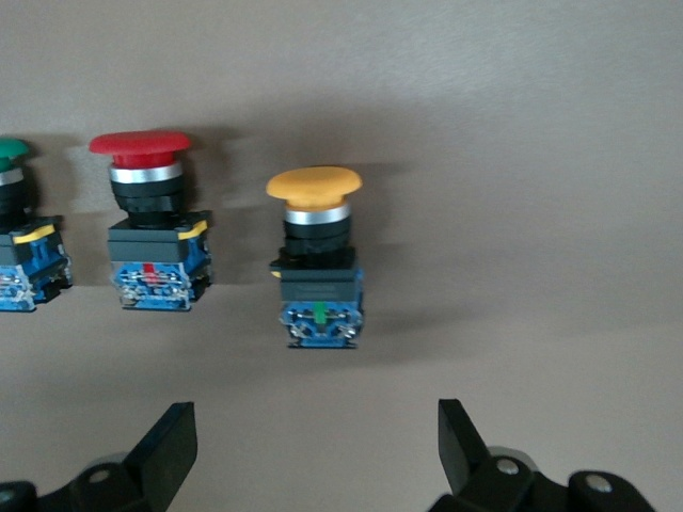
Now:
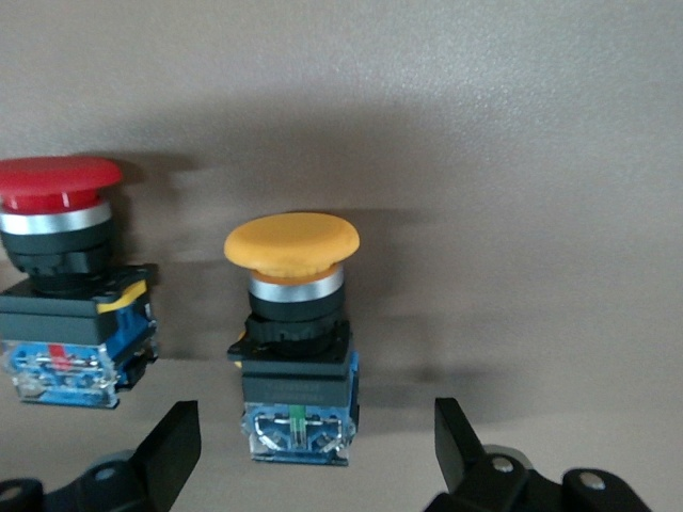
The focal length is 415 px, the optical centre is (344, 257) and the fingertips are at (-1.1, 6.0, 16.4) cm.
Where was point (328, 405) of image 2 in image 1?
[341, 301]
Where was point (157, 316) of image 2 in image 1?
[212, 250]
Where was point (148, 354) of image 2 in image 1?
[206, 280]
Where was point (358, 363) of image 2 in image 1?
[362, 275]
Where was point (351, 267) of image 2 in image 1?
[356, 205]
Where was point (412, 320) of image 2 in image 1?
[401, 247]
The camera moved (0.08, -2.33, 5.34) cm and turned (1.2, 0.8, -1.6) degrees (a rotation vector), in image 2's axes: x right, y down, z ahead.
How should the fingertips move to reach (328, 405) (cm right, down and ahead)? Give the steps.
Same point in image 1: (341, 301)
Lens distortion: small
Corrected for the turn = (341, 301) rotated by (-1.2, -0.8, 1.6) degrees = (334, 310)
Disparity in y = 310 - 405 = -95 px
Pixels from centre = 310 - 257 = 53 px
Depth = (focal length · move down - pixels from centre · move ahead) / disparity = (415 · (-2.33) - 53 · 5.34) / (-95) = (-966.95 - 283.02) / (-95) = -1249.97 / (-95) = 13.2 cm
Right of the camera = (x - centre x) · depth / focal length = (328 - 344) · 13.2 / 415 = -0.5 cm
Down from the camera = (y - centre y) · depth / focal length = (405 - 257) · 13.2 / 415 = 4.7 cm
From the fingertips = (right, down, depth) - fingertips = (-0.5, 4.7, 13.2) - (-1.1, 6.0, 16.4) = (0.6, -1.3, -3.2) cm
Between the fingers? maybe
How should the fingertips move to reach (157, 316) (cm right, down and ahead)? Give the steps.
Same point in image 1: (212, 250)
Lens distortion: small
Corrected for the turn = (212, 250) rotated by (-1.2, -0.8, 1.6) degrees = (206, 255)
Disparity in y = 255 - 316 = -61 px
Pixels from centre = 255 - 257 = -2 px
Depth = (focal length · move down - pixels from centre · move ahead) / disparity = (415 · (-2.33) - (-2) · 5.34) / (-61) = (-966.95 - (-10.68)) / (-61) = -956.27 / (-61) = 15.7 cm
Right of the camera = (x - centre x) · depth / focal length = (157 - 344) · 15.7 / 415 = -7.1 cm
Down from the camera = (y - centre y) · depth / focal length = (316 - 257) · 15.7 / 415 = 2.2 cm
From the fingertips = (right, down, depth) - fingertips = (-7.1, 2.2, 15.7) - (-1.1, 6.0, 16.4) = (-6.0, -3.8, -0.7) cm
Between the fingers? no
